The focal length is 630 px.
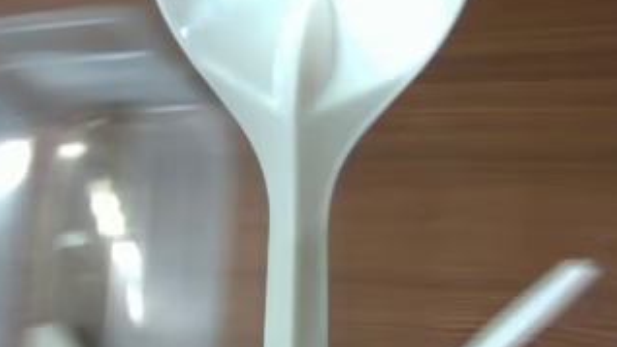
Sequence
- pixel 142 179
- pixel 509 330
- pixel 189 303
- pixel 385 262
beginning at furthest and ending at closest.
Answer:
pixel 142 179
pixel 189 303
pixel 385 262
pixel 509 330

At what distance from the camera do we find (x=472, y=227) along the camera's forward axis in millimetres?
292

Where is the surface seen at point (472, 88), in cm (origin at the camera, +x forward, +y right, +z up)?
(30.5, 7.9, 4.1)

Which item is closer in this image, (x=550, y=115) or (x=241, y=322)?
(x=550, y=115)

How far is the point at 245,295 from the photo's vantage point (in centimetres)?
31.7

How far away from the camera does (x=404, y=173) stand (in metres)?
0.306

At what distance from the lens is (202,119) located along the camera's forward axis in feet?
1.125

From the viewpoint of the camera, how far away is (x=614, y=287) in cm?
27.0

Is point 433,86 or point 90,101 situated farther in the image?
point 90,101

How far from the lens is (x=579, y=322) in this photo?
0.892 feet

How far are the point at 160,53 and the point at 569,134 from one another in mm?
191

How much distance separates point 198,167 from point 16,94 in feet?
0.385

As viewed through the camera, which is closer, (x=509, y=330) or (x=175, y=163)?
(x=509, y=330)

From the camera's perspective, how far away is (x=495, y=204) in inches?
11.46

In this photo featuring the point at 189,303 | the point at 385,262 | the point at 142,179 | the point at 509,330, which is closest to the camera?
the point at 509,330

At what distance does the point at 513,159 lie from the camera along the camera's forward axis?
0.293 m

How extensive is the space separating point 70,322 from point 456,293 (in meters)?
0.207

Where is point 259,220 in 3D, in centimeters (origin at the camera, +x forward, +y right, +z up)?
(32.4, -2.6, -2.4)

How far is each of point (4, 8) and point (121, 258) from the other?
0.190 m

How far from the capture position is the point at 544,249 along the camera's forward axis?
0.282 m

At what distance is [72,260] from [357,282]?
16.3cm

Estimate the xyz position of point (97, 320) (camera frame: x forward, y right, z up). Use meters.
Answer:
(0.337, -0.114, -0.080)
